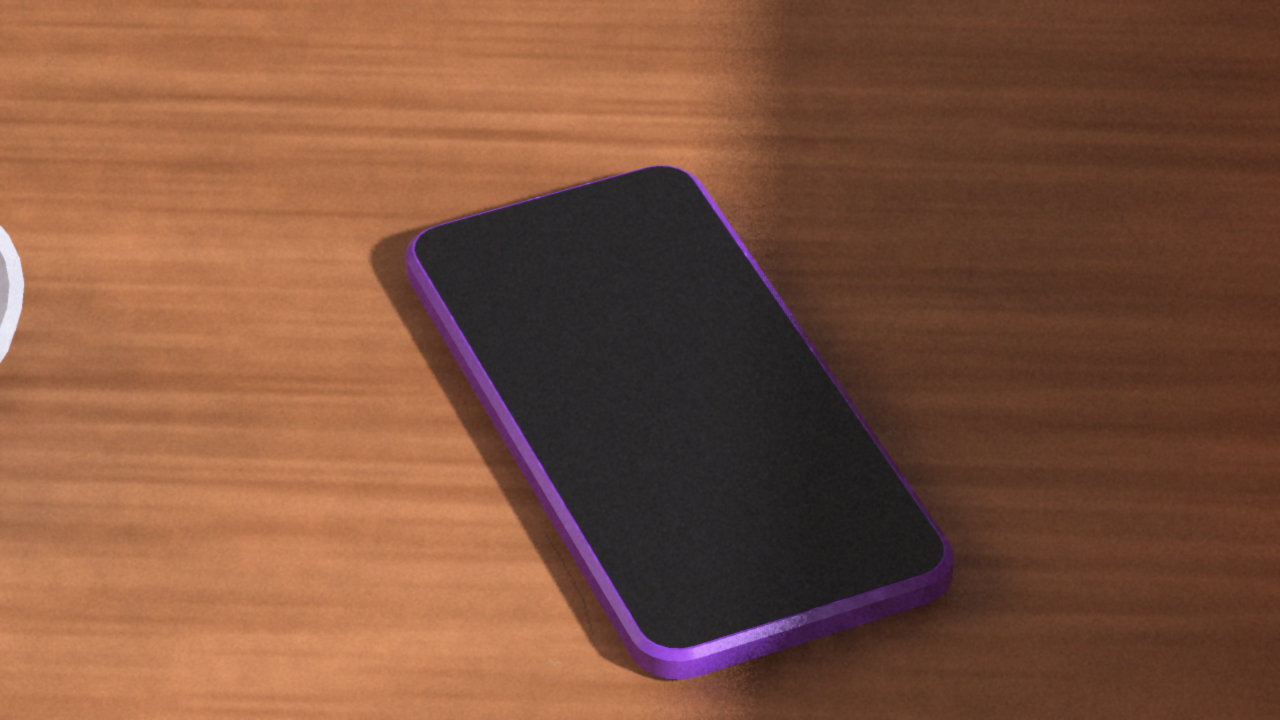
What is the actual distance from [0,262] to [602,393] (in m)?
0.130

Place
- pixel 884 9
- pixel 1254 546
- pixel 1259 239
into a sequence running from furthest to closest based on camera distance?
pixel 884 9, pixel 1259 239, pixel 1254 546

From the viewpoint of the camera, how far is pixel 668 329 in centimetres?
88.5

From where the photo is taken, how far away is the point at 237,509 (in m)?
0.857

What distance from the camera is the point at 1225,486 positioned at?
859 mm

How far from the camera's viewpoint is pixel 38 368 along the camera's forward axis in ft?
2.920

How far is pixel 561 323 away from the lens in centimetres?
88.6

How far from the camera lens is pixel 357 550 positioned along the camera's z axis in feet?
2.783

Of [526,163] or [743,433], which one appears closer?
[743,433]

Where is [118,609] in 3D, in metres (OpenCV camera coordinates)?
(-0.103, 0.049, 0.836)

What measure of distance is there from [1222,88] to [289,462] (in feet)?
0.778

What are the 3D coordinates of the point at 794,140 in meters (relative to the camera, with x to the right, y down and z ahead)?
(0.034, -0.049, 0.944)

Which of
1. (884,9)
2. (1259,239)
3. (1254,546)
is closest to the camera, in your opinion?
(1254,546)

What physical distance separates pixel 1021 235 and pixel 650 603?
145 millimetres

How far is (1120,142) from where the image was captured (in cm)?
94.2

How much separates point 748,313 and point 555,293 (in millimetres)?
41

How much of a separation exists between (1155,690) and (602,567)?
11.1 cm

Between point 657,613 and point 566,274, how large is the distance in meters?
0.103

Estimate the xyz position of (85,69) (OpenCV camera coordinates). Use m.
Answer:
(-0.127, -0.066, 0.966)

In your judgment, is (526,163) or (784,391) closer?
(784,391)

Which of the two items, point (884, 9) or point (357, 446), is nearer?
point (357, 446)

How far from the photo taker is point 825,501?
845 mm

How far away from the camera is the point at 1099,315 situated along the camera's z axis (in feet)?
2.949
